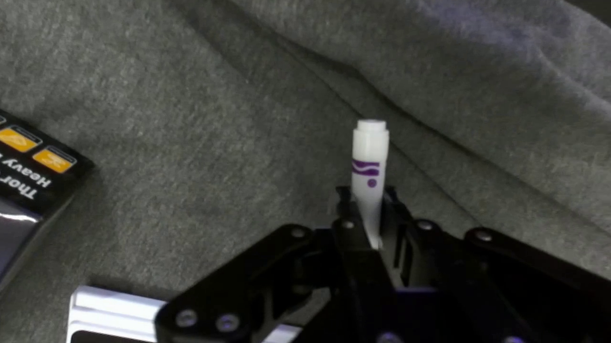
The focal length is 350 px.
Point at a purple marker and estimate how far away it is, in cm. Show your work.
Pixel: (370, 137)
Edge pixels: (352, 183), (384, 184)
Apparent size = √((384 − 352)² + (184 − 183)²) = 32 px
Physical size ≈ 1.4 cm
Distance = focal length × physical size ÷ apparent size = 350 × 1.4 ÷ 32 = 15.3 cm
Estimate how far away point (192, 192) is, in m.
0.19
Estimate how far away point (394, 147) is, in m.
0.19
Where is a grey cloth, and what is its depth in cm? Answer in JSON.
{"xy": [208, 94], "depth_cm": 17.7}
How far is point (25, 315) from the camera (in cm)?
20.9
